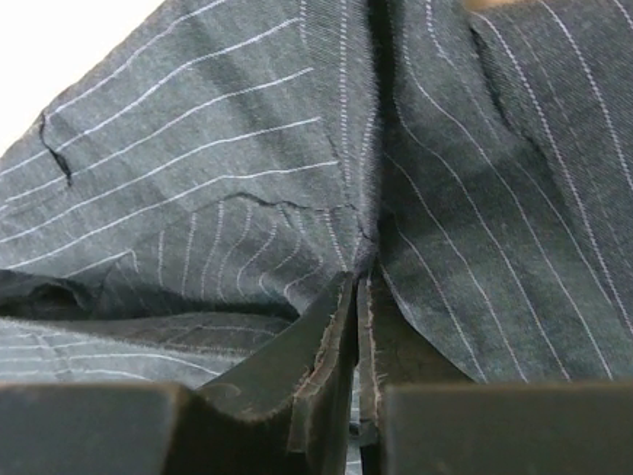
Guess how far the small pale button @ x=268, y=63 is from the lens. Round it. Not in view
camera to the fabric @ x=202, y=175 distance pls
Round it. 19 cm
